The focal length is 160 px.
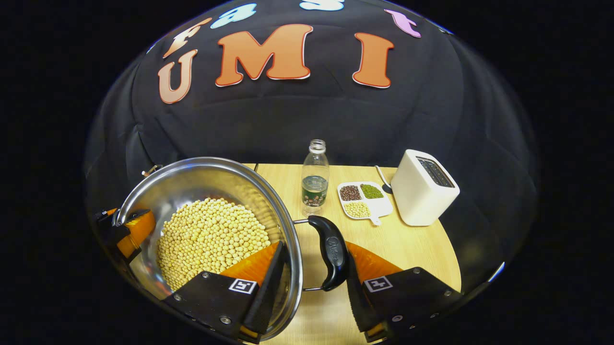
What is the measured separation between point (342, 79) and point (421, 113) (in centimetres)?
37.8

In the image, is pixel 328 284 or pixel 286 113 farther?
pixel 286 113

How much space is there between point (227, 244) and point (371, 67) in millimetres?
658

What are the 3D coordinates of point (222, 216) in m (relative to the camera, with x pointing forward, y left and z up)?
(0.187, 0.122, -0.065)

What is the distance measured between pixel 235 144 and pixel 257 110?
0.190 metres

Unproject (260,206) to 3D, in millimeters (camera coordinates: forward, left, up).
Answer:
(176, 57, -42)

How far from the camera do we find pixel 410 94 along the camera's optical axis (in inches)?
16.40

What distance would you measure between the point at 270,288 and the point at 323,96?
1.878ft

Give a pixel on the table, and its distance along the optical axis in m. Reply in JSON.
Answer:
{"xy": [412, 249], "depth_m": 0.275}

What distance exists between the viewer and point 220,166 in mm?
175

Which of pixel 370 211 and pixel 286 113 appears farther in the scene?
pixel 286 113

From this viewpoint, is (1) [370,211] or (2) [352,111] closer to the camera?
(1) [370,211]

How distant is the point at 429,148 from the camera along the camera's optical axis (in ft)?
1.935

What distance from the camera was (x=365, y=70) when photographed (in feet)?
1.252

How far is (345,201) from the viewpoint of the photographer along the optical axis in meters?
0.417

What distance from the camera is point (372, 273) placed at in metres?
0.074

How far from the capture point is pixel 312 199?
32.7 cm

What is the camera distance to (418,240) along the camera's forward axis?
0.296 meters
